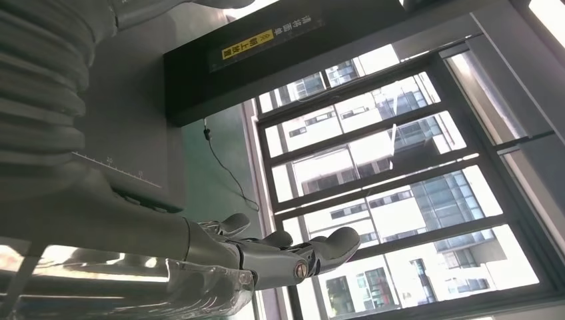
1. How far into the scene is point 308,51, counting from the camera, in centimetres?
43.8
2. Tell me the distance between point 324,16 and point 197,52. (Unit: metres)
0.236
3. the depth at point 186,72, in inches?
20.4
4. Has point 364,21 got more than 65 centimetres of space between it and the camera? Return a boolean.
False
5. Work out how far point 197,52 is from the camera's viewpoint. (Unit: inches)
20.7
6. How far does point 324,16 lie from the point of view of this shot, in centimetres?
44.7
